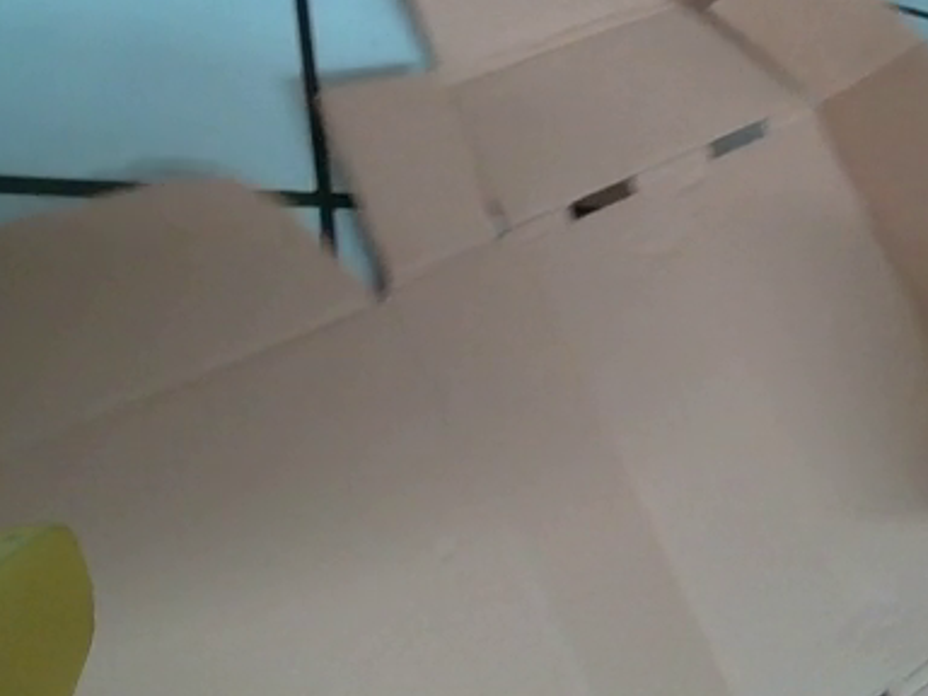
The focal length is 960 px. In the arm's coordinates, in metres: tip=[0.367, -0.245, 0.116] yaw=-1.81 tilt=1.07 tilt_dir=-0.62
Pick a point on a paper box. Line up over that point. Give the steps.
Paper box: at (590, 513)
Where the gripper would land: (226, 643)
Gap right in the picture: about 0.079 m
Gap up in the picture: about 0.032 m
Picture right, in the arm's axes = (cos(yaw), sin(yaw)) = (cos(-1.81), sin(-1.81)) = (-0.237, -0.972)
Picture up, in the arm's axes = (-sin(yaw), cos(yaw)) = (0.972, -0.237)
Move = gap right * picture right + gap up * picture up = 0.079 * (-0.237, -0.972) + 0.032 * (0.972, -0.237) = (0.012, -0.084) m
Goal = tip + move = (0.367, -0.245) + (0.012, -0.084) = (0.379, -0.329) m
Distance to move = sqrt(0.012^2 + (-0.084)^2) = 0.085 m
Lined up already (within 0.02 m)? 0.085 >= 0.02, so no
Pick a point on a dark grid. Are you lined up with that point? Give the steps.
Dark grid: at (327, 199)
Where the gripper would land: (226, 643)
Gap right in the picture: about 0.007 m
Gap up in the picture: about 0.093 m
Picture right, in the arm's axes = (cos(yaw), sin(yaw)) = (cos(-1.81), sin(-1.81)) = (-0.237, -0.972)
Picture up, in the arm's axes = (-sin(yaw), cos(yaw)) = (0.972, -0.237)
Move = gap right * picture right + gap up * picture up = 0.007 * (-0.237, -0.972) + 0.093 * (0.972, -0.237) = (0.089, -0.029) m
Goal = tip + move = (0.367, -0.245) + (0.089, -0.029) = (0.456, -0.274) m
Distance to move = sqrt(0.089^2 + (-0.029)^2) = 0.094 m
Lined up (within 0.02 m)? 0.094 >= 0.02, so no
